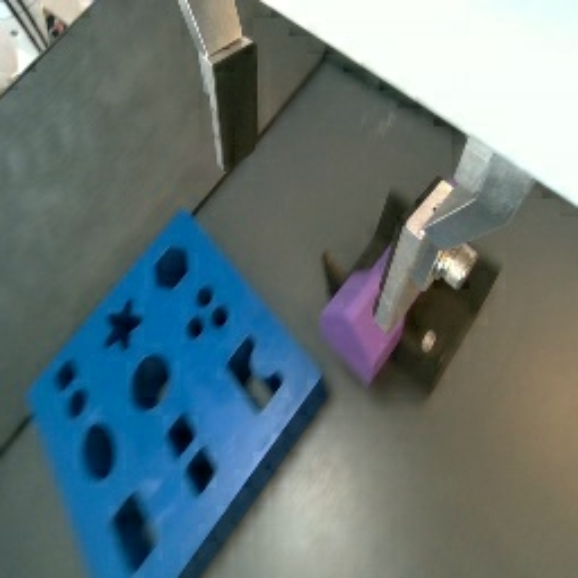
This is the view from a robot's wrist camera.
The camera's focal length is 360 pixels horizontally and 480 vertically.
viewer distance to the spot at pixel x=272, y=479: 13 in
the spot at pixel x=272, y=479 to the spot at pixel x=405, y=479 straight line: 5 in
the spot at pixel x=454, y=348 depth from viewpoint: 13 in
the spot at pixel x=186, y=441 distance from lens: 14 in
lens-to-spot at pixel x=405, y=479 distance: 12 in
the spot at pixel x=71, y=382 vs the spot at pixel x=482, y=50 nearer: the spot at pixel x=482, y=50
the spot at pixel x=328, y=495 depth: 13 in
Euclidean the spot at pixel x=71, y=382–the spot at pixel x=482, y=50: 17 in
